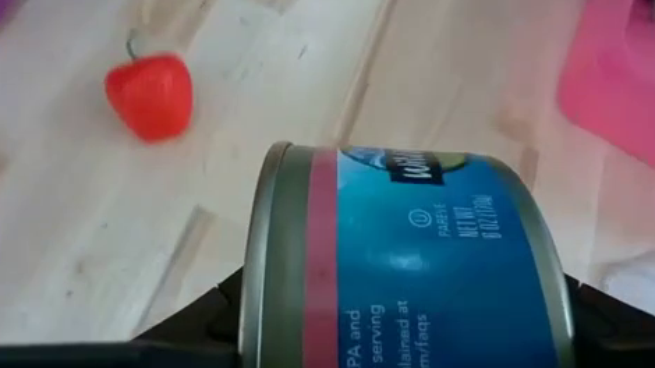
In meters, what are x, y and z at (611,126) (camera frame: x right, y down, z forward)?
(0.179, -0.036, 0.275)

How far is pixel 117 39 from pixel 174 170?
83 mm

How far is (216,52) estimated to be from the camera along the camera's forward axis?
260 millimetres

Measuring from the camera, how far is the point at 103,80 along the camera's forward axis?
0.800 ft

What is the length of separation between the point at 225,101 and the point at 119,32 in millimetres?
70

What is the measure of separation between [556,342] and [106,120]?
23.4cm

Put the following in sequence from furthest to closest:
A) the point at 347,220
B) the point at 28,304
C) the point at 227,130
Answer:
the point at 227,130 > the point at 28,304 > the point at 347,220

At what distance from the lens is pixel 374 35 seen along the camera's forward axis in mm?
283

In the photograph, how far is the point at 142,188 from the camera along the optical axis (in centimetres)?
23.0

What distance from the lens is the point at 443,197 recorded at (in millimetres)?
67

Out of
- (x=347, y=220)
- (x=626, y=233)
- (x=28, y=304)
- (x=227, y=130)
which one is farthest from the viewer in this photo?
(x=626, y=233)

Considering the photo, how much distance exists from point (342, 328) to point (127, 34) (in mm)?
250

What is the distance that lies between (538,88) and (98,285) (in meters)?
0.28

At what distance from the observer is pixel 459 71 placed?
0.936 ft

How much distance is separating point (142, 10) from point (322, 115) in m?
0.12

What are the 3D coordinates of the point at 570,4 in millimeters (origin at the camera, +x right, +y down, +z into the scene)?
(180, -132, 321)

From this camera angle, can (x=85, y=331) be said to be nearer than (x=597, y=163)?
Yes

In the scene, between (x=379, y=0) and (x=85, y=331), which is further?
(x=379, y=0)

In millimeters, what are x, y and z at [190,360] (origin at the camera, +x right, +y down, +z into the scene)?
(-14, 17, 46)

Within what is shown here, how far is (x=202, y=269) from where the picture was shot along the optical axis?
223mm

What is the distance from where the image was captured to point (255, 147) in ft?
0.81

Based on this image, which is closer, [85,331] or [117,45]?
[85,331]

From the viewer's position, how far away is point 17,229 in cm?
21.5
